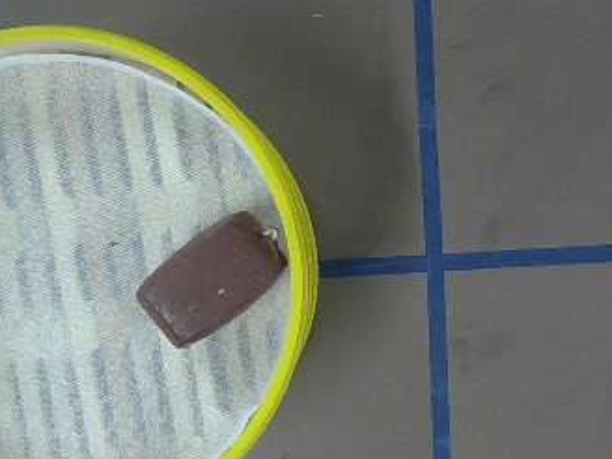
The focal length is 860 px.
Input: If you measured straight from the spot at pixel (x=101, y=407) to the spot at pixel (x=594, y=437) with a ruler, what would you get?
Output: 27.6 centimetres.
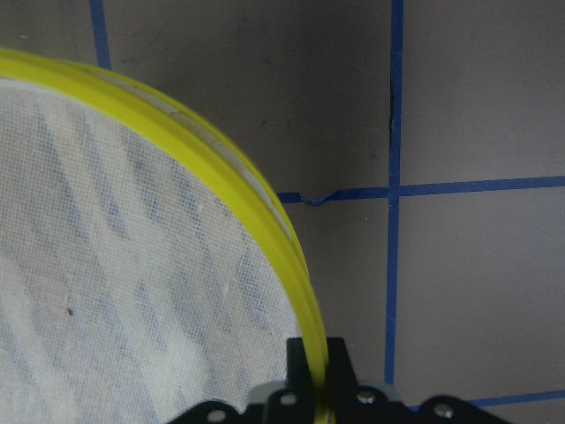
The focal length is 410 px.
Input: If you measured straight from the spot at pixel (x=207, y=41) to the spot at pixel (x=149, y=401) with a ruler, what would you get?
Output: 26.2 centimetres.
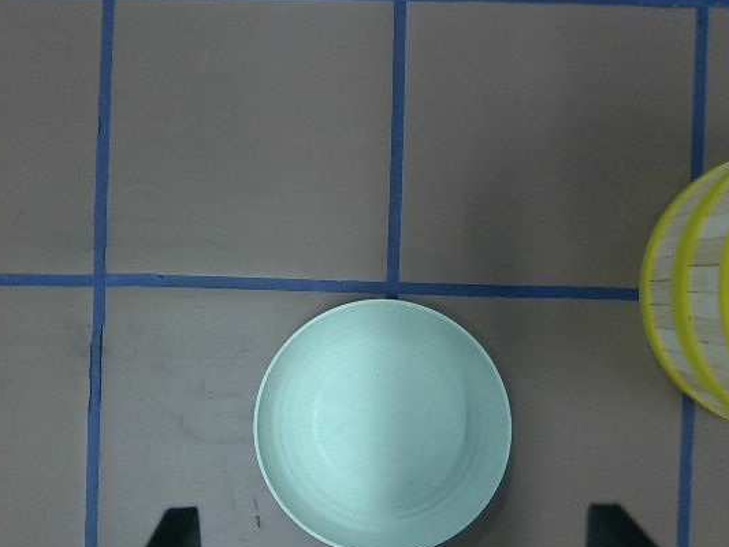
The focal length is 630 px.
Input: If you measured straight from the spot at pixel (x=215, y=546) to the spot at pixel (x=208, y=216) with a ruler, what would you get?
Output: 27.3 centimetres.
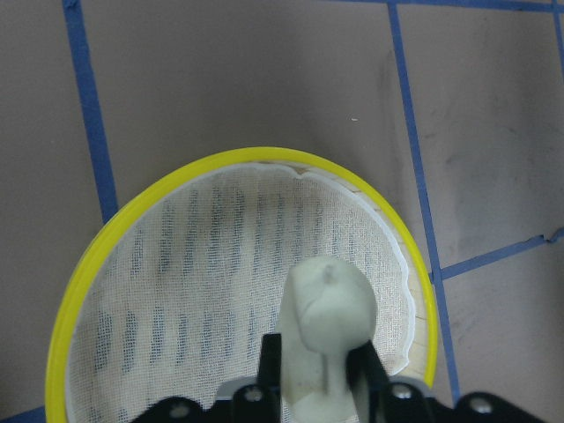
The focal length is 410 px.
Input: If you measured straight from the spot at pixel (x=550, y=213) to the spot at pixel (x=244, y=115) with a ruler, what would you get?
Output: 34.3 centimetres.
